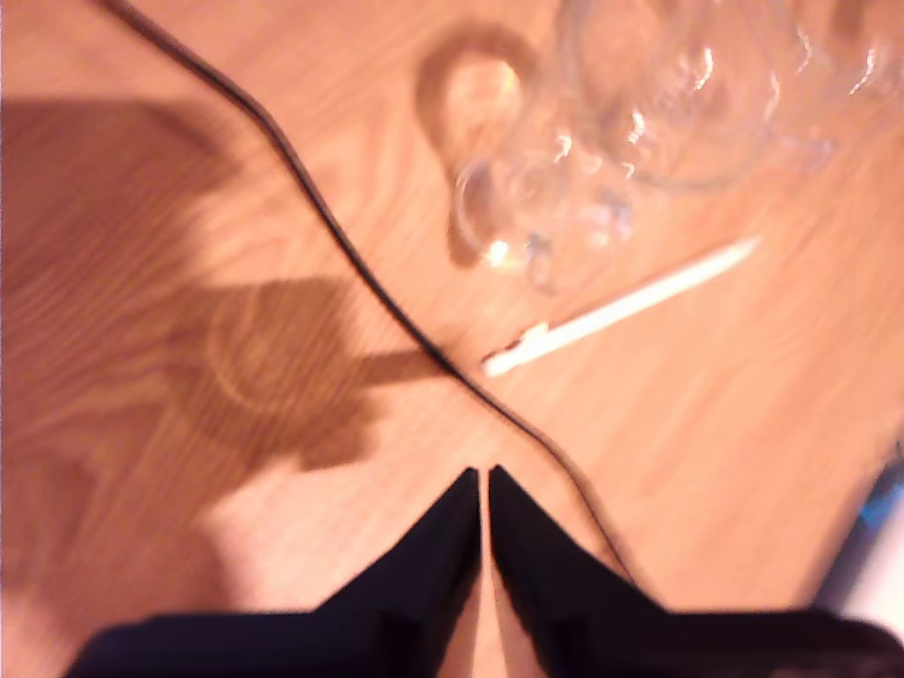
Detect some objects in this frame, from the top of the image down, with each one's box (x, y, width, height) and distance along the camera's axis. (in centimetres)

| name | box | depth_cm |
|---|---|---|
| clear glass | [453, 0, 325, 291] | 28.7 |
| white pen | [482, 236, 278, 141] | 26.1 |

